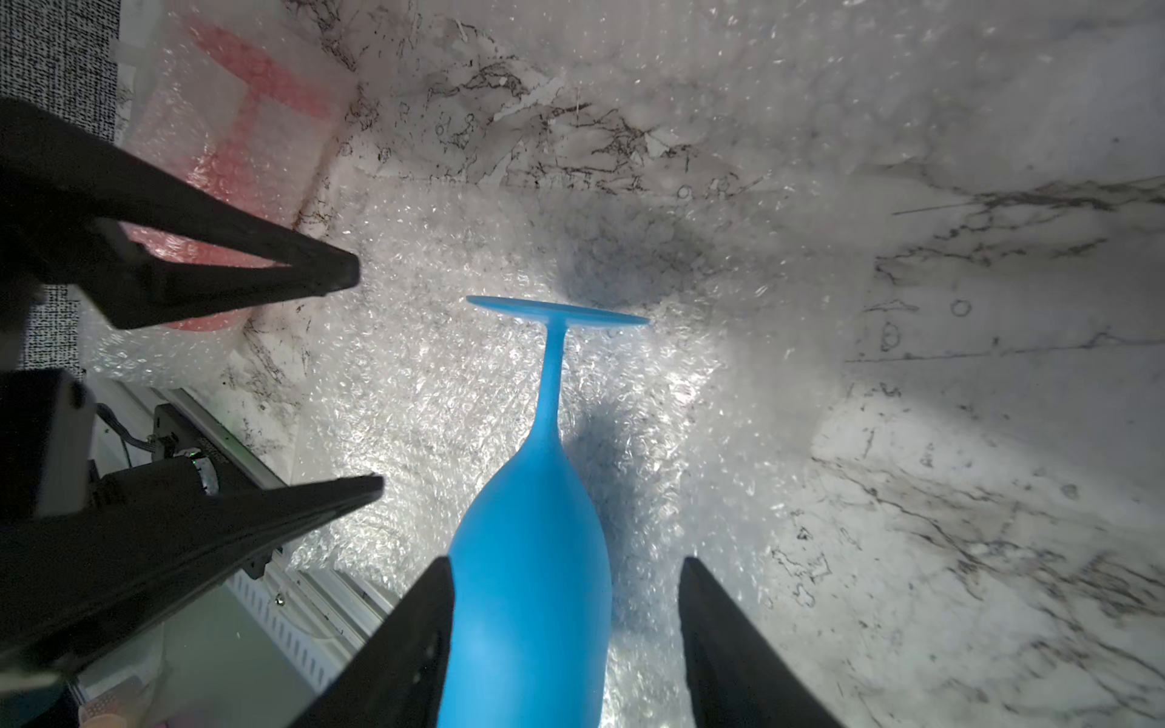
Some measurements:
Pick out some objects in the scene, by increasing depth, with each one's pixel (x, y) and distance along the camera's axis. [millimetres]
1. bubble wrap sheet: [777, 88], 168 mm
2. bubble wrap sheet: [685, 434], 194 mm
3. bubble wrap sheet: [230, 102], 228 mm

